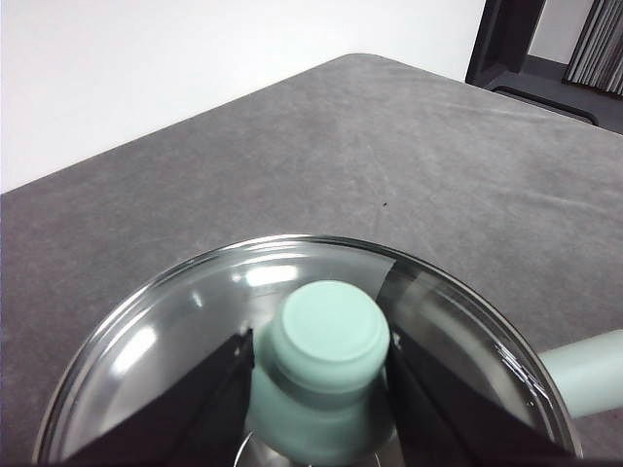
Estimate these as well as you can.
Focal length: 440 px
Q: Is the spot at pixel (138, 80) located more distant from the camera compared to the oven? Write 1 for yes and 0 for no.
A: Not in this picture.
